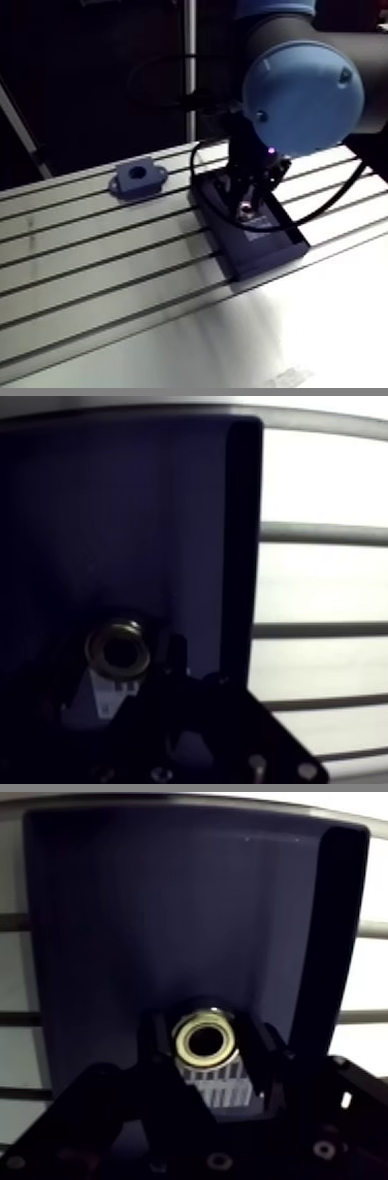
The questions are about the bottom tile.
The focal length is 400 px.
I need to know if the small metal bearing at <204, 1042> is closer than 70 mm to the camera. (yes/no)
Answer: no
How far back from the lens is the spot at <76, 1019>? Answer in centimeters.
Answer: 17.7
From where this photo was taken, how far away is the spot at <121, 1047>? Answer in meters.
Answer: 0.187
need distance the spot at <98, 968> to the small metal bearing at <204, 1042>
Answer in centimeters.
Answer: 5.9
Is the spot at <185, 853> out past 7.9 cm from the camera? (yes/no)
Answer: yes
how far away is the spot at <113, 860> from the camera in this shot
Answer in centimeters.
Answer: 14.9
